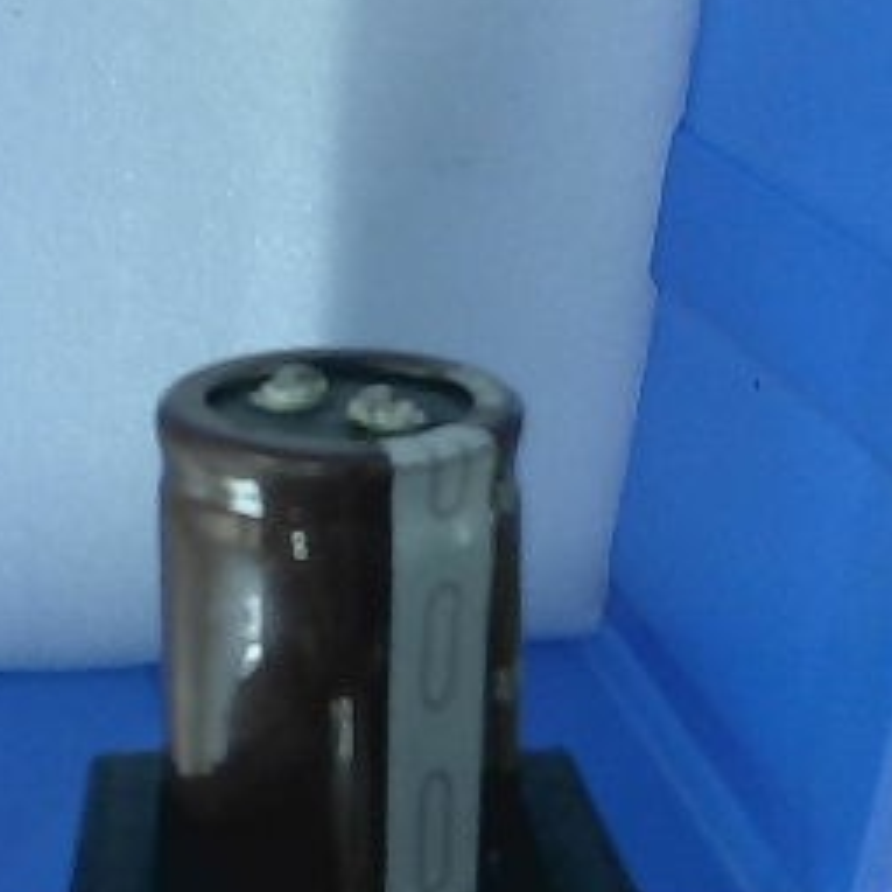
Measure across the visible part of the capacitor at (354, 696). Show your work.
Actual size: about 3.0 cm
Opposite edges: (166, 696), (515, 696)
Size in pixels = 515 - 166 = 349 px
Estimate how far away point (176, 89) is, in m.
0.326
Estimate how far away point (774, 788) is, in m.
0.309
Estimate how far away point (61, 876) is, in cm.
31.5
